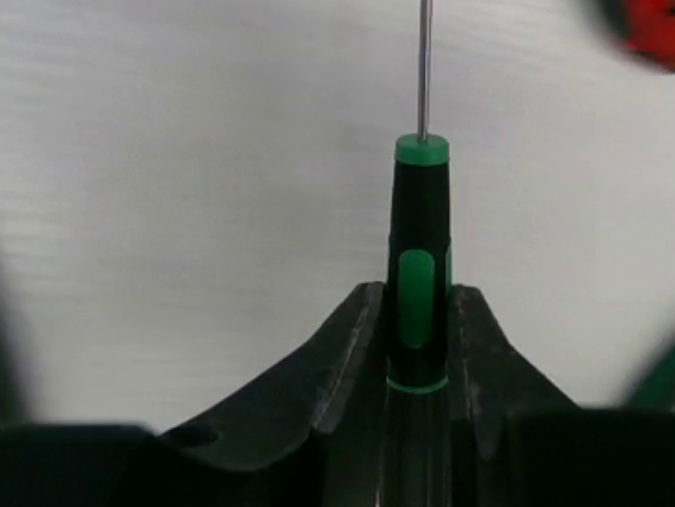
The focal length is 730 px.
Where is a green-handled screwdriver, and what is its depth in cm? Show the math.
Pixel: (420, 211)
Edges: (391, 202), (450, 205)
Size in the image = sqrt((450 - 391)^2 + (205 - 202)^2) = 59 px
Real size ≈ 1.1 cm
Distance = focal length * real size / size in the image = 730 * 1.1 / 59 = 13.6 cm
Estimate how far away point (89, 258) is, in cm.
17.1
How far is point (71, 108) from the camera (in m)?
0.158
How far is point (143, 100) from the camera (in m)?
0.162
